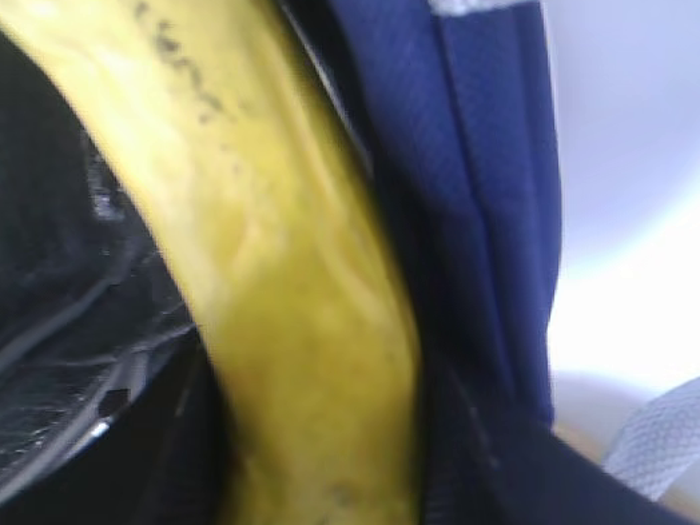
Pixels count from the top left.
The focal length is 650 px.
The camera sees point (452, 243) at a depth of 9.7 cm.
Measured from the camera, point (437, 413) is 9.9 cm away.
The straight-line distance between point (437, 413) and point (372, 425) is 1.0 cm.
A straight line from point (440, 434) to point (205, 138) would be 5.4 cm long.
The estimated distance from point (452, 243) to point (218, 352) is 3.7 cm.
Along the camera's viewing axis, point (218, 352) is 9.2 cm out.
